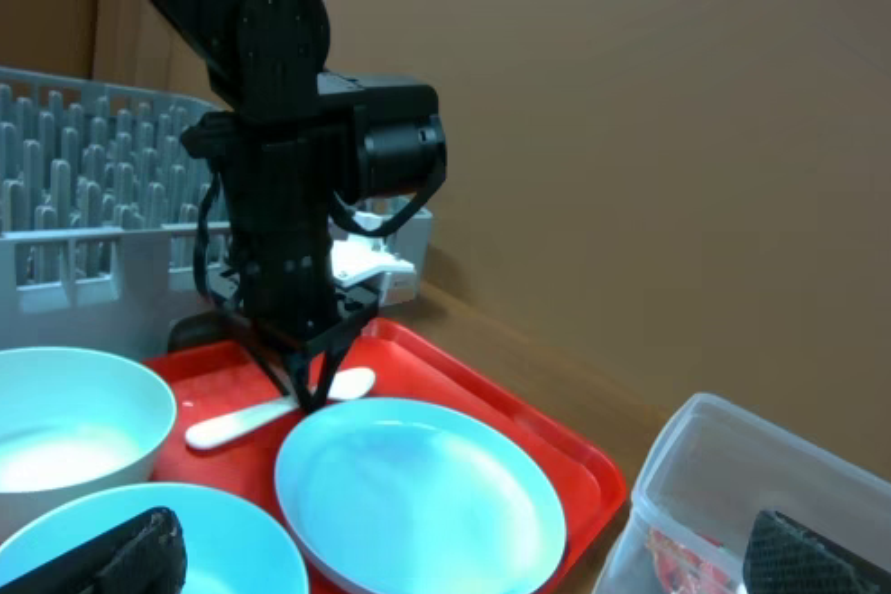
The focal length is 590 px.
> Would the hand remain short of the bowl at pixel (x=31, y=425) following a 10 centimeters forward move along its axis?
yes
> Sideways, where's the bowl at pixel (x=31, y=425) compared to the fingertips, in centimetres?
From here, 24.9 centimeters left.
